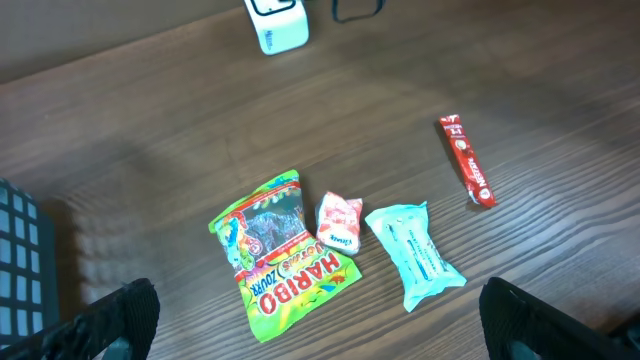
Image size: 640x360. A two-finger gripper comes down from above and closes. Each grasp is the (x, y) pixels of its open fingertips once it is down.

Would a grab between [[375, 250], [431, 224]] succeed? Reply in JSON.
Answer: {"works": true}

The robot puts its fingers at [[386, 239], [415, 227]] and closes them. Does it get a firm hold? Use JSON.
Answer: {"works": false, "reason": "too_narrow"}

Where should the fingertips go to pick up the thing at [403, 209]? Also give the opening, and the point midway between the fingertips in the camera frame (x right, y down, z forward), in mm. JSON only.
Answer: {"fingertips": [[380, 255], [430, 235]], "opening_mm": 73, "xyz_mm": [109, 83, 416]}

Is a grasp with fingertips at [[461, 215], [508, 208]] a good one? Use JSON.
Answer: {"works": false, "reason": "slips"}

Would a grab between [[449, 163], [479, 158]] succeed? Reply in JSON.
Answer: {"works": true}

